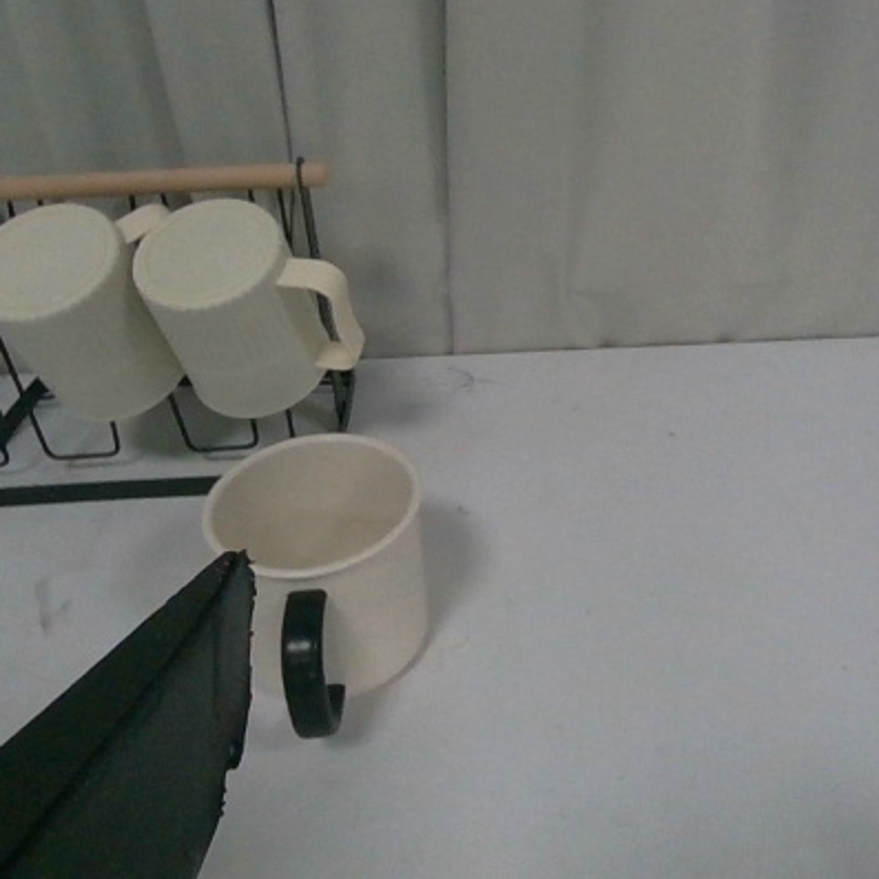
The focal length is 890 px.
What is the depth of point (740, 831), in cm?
33.8
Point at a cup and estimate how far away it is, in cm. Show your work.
Location: (319, 512)
Edges: (287, 440), (375, 686)
Apparent span = √((375 − 287)² + (686 − 440)²) = 261 px
Physical span ≈ 11.9 cm
Distance from the camera = focal length × physical span ÷ apparent span = 890 × 11.9 ÷ 261 = 40.6 cm
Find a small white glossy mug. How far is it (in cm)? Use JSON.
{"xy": [49, 275], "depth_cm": 42.3}
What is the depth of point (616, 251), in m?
0.600
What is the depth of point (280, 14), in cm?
47.8
